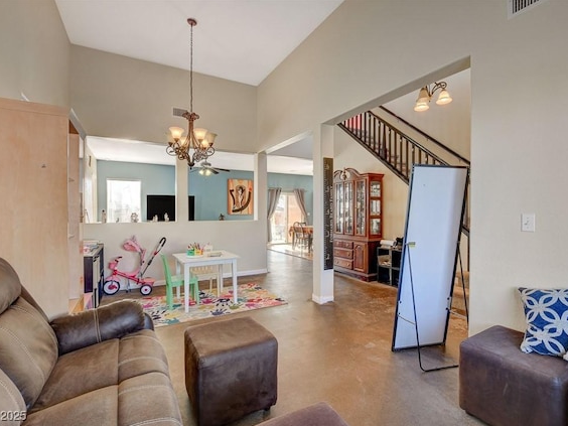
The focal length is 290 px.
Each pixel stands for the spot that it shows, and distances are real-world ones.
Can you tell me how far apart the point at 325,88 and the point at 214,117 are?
2571 mm

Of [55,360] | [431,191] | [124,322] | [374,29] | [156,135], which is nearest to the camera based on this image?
[55,360]

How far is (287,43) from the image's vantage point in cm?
467

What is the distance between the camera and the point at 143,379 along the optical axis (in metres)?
1.41

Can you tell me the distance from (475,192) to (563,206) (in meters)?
0.54

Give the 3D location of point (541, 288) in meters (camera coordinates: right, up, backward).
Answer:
(1.71, -0.50, -1.86)

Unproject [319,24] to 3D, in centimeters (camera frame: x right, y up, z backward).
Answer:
(53, 276, -421)

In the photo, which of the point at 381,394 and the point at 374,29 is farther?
the point at 374,29

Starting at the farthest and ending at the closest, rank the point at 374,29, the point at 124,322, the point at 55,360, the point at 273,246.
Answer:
1. the point at 273,246
2. the point at 374,29
3. the point at 124,322
4. the point at 55,360

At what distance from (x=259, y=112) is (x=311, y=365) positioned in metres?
5.00

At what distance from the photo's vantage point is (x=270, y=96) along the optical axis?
5616mm

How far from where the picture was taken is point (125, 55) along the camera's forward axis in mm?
5040

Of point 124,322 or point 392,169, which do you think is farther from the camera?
point 392,169

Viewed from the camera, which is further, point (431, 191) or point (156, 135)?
point (156, 135)

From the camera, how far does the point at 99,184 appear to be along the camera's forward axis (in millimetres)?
8346

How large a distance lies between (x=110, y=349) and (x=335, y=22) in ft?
14.5

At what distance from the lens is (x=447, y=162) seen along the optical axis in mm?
5428

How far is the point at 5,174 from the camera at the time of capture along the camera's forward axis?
192cm

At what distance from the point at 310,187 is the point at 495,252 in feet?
33.3

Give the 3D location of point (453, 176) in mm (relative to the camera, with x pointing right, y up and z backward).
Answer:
(1563, 333, -2605)

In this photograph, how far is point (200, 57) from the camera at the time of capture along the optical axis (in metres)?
5.03

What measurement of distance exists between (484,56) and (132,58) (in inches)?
209

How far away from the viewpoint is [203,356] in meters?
1.69
